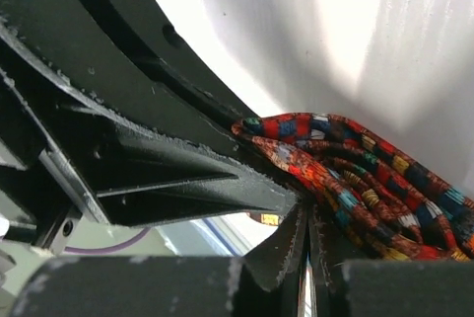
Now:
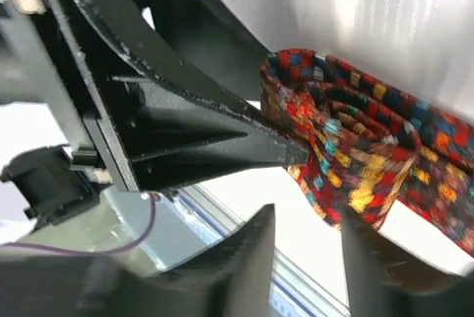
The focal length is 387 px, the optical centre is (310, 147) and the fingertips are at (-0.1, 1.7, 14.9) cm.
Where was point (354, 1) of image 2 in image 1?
[362, 50]
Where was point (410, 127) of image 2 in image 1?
[436, 210]
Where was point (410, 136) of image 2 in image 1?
[437, 222]
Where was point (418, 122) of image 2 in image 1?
[448, 214]
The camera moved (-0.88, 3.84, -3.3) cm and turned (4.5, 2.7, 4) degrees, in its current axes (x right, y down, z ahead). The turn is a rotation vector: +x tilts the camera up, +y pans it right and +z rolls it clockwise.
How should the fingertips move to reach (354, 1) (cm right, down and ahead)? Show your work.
In image 1: (362, 50)
Lens distortion: small
Corrected for the turn = (362, 50) rotated by (-4.5, -2.7, -4) degrees = (337, 79)
Parallax in y = 79 - 1 = 78 px
Pixels from centre = 79 - 147 = -68 px
Depth = (focal length · move down - pixels from centre · move ahead) / parallax = (387 · 3.84 - (-68) · (-3.3)) / 78 = (1486.08 - 224.4) / 78 = 1261.68 / 78 = 16.2 cm
Right of the camera = (x - centre x) · depth / focal length = (354 - 310) · 16.2 / 387 = 1.8 cm
Down from the camera = (y - centre y) · depth / focal length = (1 - 147) · 16.2 / 387 = -6.1 cm
From the fingertips = (right, down, depth) - fingertips = (1.8, -6.1, 16.2) - (-0.1, 1.7, 14.9) = (1.9, -7.8, 1.3) cm
If I closed now, would that point be between the fingertips? no
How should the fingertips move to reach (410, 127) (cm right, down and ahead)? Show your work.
In image 1: (436, 210)
Lens distortion: small
Corrected for the turn = (436, 210) rotated by (-4.5, -2.7, -4) degrees = (423, 232)
Parallax in y = 232 - 127 = 105 px
Pixels from centre = 232 - 147 = 85 px
Depth = (focal length · move down - pixels from centre · move ahead) / parallax = (387 · 3.84 - 85 · (-3.3)) / 105 = (1486.08 - (-280.5)) / 105 = 1766.58 / 105 = 16.8 cm
Right of the camera = (x - centre x) · depth / focal length = (410 - 310) · 16.8 / 387 = 4.3 cm
Down from the camera = (y - centre y) · depth / focal length = (127 - 147) · 16.8 / 387 = -0.9 cm
From the fingertips = (right, down, depth) - fingertips = (4.3, -0.9, 16.8) - (-0.1, 1.7, 14.9) = (4.4, -2.6, 1.9) cm
If I closed now, would that point be between the fingertips? no
